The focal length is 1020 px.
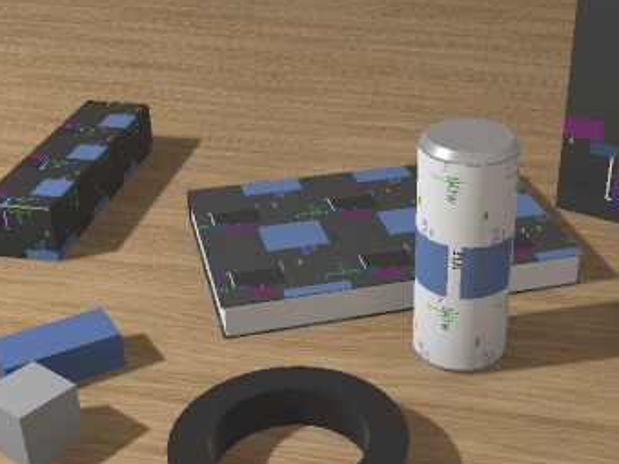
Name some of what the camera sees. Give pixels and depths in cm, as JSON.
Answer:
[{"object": "box", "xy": [64, 181], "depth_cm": 70.3}, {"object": "block", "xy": [64, 346], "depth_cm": 56.2}, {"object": "book", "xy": [339, 248], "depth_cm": 64.6}]

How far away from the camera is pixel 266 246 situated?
2.135 ft

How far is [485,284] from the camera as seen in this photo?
533 millimetres

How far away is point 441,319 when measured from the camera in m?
0.547

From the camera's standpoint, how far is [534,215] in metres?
0.678

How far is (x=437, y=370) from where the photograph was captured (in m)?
0.566

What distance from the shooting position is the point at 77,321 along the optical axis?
1.914ft

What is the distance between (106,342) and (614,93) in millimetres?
366

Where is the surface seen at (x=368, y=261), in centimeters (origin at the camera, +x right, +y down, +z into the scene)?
(3.7, 1.8, 63.1)

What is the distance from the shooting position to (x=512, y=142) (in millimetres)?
510

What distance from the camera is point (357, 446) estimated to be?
512 millimetres

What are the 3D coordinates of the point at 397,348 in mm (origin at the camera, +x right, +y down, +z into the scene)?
(51, 68, 587)
